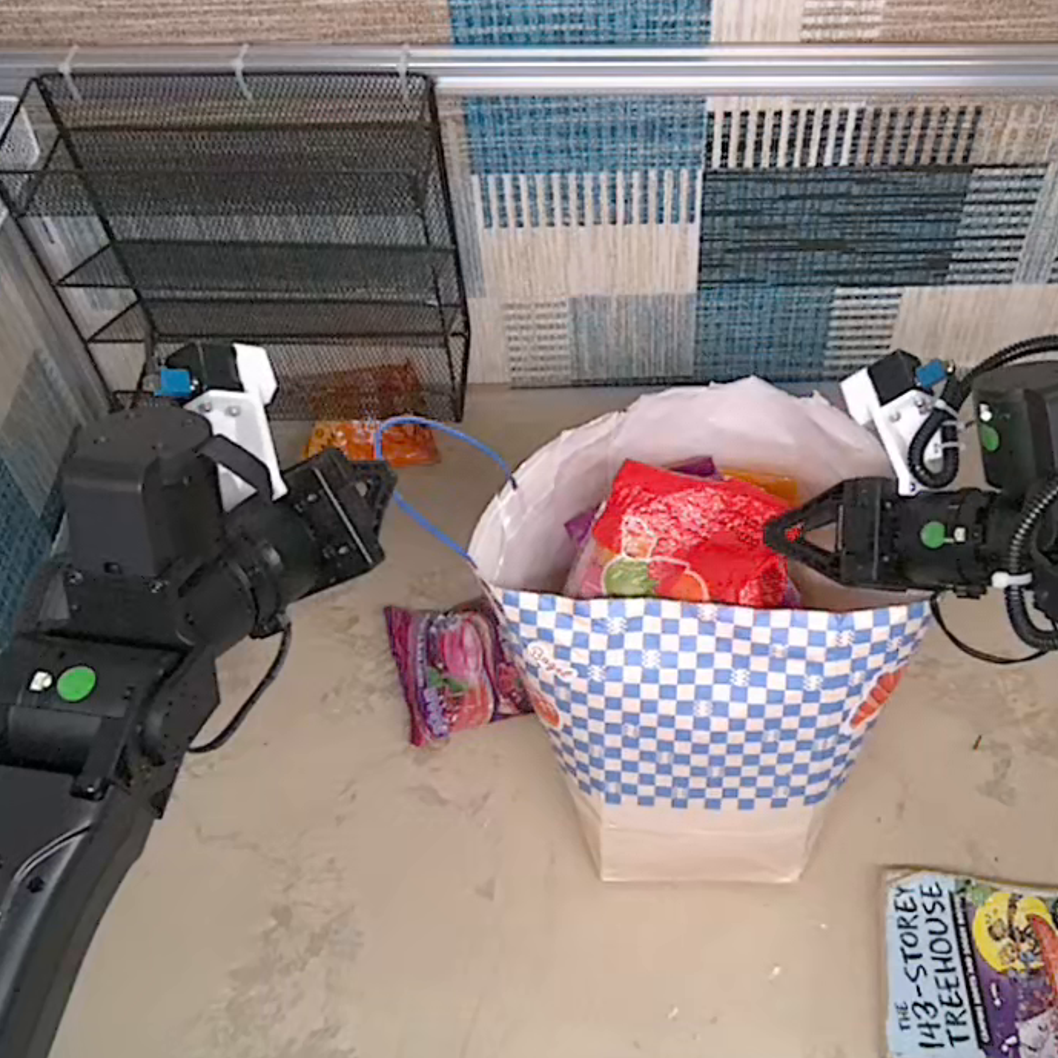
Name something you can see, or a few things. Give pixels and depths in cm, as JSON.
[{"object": "orange snack bag", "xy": [396, 443], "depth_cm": 117.0}, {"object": "purple Fox's candy bag", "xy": [458, 674], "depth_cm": 98.2}, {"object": "black wire shelf rack", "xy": [306, 221], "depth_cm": 111.7}, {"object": "treehouse children's book", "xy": [985, 972], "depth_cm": 83.1}]
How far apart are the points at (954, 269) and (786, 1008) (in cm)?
72.7
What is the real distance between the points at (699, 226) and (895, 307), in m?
0.238
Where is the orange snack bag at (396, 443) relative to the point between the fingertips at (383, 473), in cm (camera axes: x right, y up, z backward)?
-7.8, 4.3, -45.9
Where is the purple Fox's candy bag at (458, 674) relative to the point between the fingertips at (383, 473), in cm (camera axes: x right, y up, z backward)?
0.9, -16.2, -27.1
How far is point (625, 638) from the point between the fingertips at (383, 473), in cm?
18.6
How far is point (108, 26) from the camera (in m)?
0.949
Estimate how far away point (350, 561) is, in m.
0.613
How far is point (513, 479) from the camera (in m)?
0.810
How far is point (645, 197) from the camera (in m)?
1.106
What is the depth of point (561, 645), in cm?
75.2
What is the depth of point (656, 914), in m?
0.883
